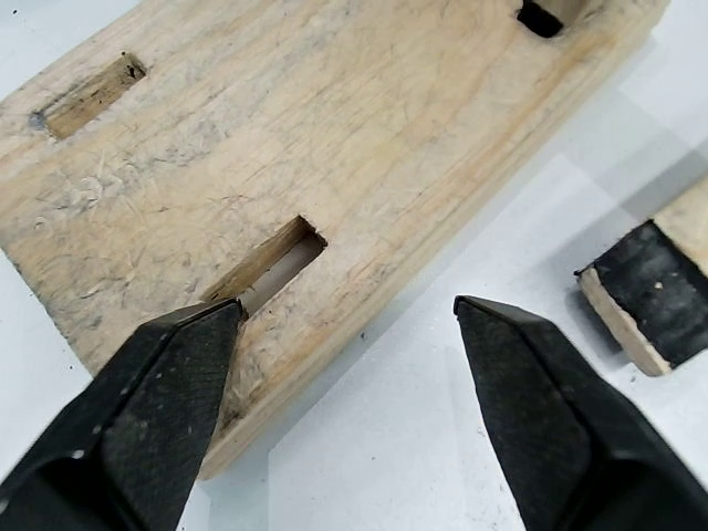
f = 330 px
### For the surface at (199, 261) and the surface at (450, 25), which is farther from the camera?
The surface at (450, 25) is the more distant one.

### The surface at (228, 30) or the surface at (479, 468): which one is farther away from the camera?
Farther: the surface at (228, 30)

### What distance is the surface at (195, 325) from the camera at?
I'd estimate 7.5 cm.

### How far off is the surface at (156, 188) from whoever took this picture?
It's roughly 10.7 cm from the lens.

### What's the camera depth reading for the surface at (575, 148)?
It's roughly 13.1 cm from the lens.

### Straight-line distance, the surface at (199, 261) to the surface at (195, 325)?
Just about 3.1 cm.

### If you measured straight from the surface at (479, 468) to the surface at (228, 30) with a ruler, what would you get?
17.6 cm

